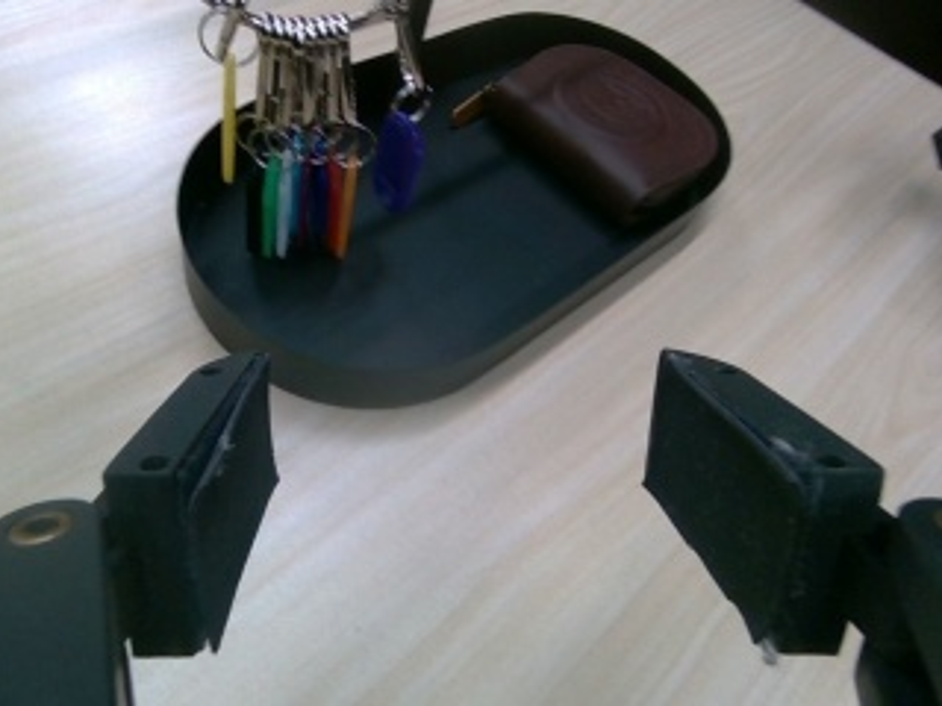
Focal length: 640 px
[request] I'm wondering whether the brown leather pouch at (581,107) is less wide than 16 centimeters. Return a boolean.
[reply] True
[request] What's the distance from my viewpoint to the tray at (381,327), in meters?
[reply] 0.262 meters.
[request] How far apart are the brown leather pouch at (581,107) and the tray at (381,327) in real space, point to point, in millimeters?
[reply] 160 millimeters.
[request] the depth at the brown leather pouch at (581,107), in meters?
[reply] 0.318 meters.
